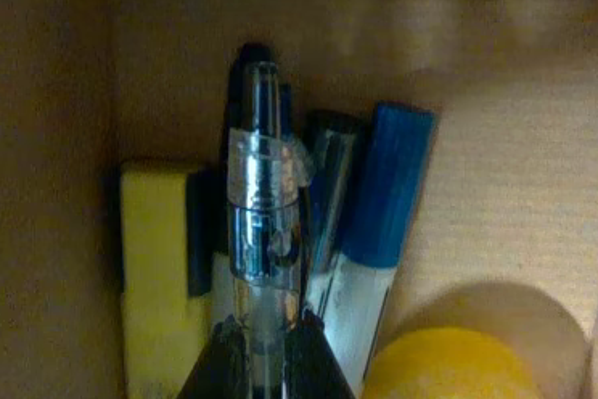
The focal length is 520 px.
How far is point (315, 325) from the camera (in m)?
0.088
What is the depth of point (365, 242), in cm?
13.3
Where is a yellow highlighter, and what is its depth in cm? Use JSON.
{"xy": [169, 206], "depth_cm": 13.0}
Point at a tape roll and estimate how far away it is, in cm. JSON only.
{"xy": [444, 374], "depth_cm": 13.7}
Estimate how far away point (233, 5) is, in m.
0.129
